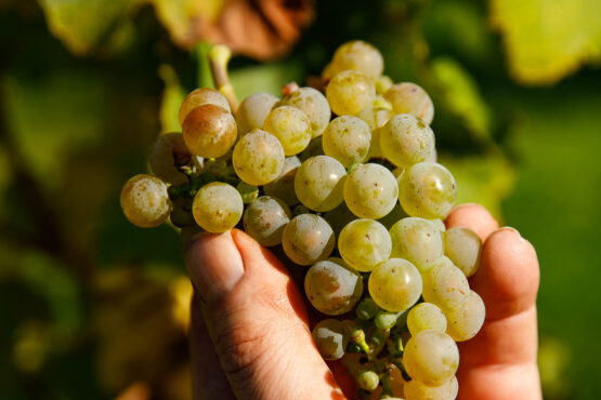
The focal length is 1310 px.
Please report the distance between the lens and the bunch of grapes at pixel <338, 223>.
13.6 in
